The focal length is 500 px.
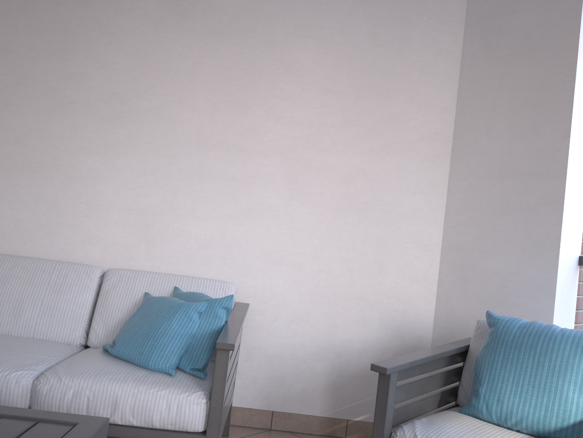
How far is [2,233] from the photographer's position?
2.69m

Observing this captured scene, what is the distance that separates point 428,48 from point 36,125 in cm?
217

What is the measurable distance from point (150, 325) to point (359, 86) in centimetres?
165

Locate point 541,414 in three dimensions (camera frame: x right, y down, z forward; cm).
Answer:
(86, 67, 173)

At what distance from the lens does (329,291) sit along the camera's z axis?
271 cm

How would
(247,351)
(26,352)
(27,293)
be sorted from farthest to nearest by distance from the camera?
(247,351)
(27,293)
(26,352)

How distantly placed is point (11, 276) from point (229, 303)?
1.12 meters

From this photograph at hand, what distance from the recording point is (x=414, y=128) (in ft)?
9.08

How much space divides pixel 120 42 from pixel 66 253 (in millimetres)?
1177

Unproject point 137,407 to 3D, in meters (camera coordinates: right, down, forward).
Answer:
(-0.57, 0.69, 1.86)

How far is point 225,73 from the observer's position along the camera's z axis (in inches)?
109

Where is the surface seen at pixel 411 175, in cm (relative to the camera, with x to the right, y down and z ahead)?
(66, -23, 275)

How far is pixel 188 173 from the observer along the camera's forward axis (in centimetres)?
273

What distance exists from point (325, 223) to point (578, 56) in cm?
146

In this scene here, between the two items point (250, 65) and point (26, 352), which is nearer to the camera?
point (26, 352)

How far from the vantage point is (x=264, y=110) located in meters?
2.75

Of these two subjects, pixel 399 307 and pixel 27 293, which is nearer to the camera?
pixel 27 293

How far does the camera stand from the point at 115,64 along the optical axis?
2.74 meters

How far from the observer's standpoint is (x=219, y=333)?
2140mm

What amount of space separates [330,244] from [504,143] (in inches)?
40.6

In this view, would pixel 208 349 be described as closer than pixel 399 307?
Yes

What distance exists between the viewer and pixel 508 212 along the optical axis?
8.25 ft

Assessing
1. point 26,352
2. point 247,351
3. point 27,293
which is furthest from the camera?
point 247,351
